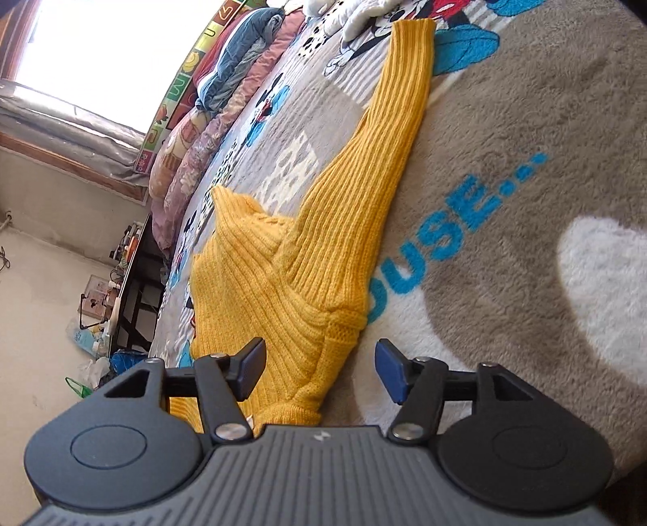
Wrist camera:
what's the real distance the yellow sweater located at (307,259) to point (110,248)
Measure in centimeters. 246.4 cm
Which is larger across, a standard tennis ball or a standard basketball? A standard basketball is larger across than a tennis ball.
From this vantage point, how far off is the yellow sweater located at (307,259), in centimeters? 21.8 cm
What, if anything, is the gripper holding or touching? The gripper's jaws are open and it does not appear to be holding anything.
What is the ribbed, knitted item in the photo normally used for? Keeping the body warm
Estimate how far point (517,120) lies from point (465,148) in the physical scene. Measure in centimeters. 3.9 cm
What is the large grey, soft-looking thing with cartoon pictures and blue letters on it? It is a fleecy blanket or bed cover.
